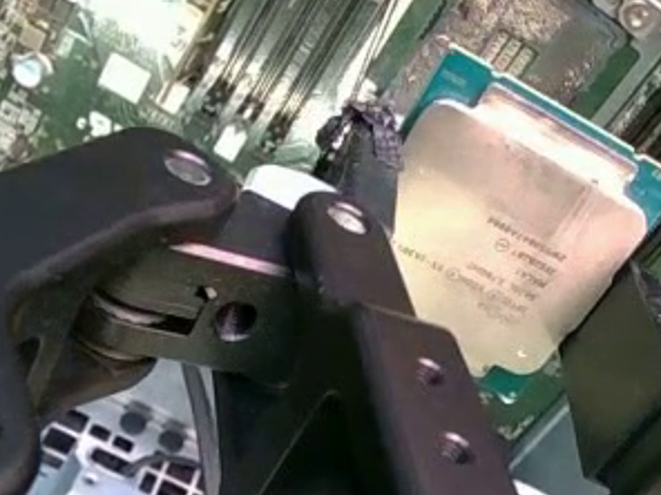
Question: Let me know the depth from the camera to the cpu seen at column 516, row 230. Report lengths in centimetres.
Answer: 14.7cm

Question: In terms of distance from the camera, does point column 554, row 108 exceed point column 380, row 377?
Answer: Yes

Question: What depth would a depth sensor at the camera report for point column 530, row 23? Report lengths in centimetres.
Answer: 26.0cm

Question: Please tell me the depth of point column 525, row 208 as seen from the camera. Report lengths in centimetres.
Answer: 14.5cm

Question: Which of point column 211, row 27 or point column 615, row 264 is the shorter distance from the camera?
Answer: Point column 615, row 264

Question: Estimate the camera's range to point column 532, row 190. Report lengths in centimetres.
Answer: 14.4cm

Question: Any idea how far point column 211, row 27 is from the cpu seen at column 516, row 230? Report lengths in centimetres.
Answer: 15.5cm

